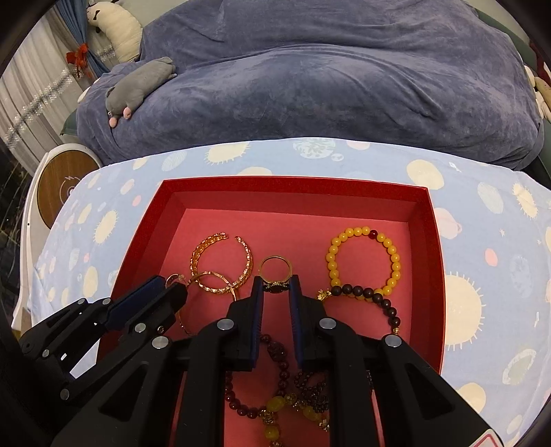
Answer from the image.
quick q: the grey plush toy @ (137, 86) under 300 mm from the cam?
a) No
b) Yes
a)
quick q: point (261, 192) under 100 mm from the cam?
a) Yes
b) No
b)
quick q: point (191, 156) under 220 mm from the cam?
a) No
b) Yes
a)
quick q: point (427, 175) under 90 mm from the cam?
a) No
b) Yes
a)
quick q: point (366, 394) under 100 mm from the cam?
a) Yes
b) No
a)
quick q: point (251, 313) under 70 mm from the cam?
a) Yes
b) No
b)
